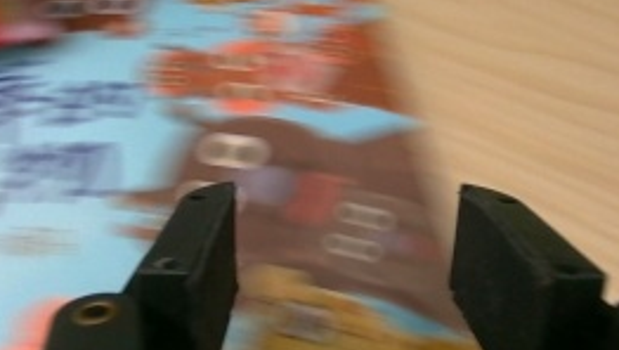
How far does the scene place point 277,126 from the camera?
14.5 centimetres

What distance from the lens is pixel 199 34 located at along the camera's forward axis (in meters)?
0.17

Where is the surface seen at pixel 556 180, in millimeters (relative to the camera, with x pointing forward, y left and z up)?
(173, -82, -2)

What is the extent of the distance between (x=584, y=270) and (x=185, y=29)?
0.14 meters

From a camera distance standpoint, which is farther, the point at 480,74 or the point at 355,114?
the point at 480,74

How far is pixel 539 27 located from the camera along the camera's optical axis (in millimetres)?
216

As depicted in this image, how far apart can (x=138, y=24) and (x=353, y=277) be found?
0.372 feet

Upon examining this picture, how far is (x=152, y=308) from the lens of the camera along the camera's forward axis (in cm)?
6.7

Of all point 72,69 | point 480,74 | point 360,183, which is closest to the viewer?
point 360,183

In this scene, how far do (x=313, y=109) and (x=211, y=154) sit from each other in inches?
1.28

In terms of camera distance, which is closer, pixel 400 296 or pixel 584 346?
pixel 584 346

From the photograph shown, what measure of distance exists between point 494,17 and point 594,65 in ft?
0.14

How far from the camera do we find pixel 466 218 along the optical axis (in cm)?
9.1

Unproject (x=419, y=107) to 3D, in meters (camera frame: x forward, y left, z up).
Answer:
(0.192, -0.041, 0.025)

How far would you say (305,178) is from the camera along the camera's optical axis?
0.14 metres

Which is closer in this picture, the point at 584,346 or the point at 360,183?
the point at 584,346

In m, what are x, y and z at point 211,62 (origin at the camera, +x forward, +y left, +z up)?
(0.161, 0.031, 0.035)

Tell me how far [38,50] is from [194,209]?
114 mm

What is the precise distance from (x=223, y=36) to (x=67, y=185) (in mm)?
69

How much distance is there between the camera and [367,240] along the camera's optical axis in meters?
0.12

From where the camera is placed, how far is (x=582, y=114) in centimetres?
18.9

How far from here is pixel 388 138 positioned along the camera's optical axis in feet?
0.47

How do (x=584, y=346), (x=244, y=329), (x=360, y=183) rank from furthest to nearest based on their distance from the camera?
(x=360, y=183) → (x=244, y=329) → (x=584, y=346)
